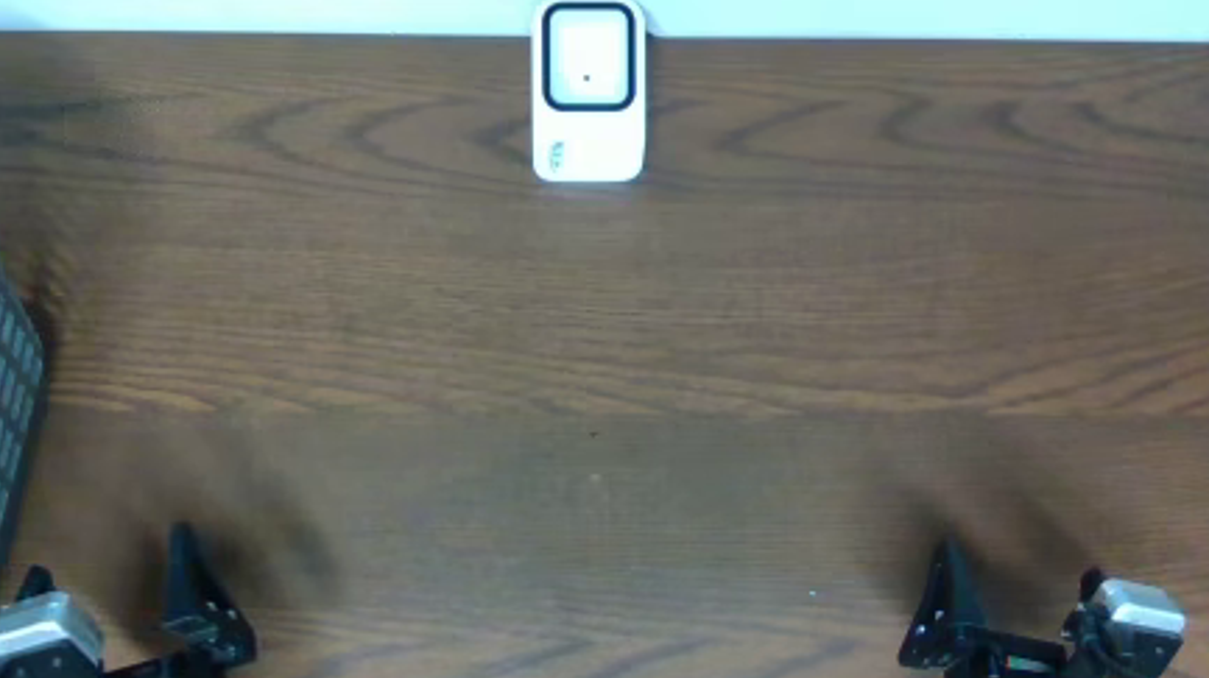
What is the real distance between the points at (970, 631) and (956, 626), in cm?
0.8
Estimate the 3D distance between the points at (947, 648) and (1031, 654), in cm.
4.5
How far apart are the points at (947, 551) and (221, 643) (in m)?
0.428
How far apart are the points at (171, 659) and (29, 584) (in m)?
0.123
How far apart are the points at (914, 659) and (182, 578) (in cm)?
42.3
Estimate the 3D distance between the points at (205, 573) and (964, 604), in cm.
43.2
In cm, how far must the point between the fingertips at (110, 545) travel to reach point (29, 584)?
5.0
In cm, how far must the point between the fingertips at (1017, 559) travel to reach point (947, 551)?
5.3
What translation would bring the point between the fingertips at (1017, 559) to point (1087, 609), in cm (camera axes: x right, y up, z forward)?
4.4, -3.1, 0.2
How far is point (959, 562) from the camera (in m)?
0.754
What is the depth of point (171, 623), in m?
0.677
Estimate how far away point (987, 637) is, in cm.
70.9
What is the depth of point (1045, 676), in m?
0.706
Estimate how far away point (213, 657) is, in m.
0.718
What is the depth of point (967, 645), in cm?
71.9
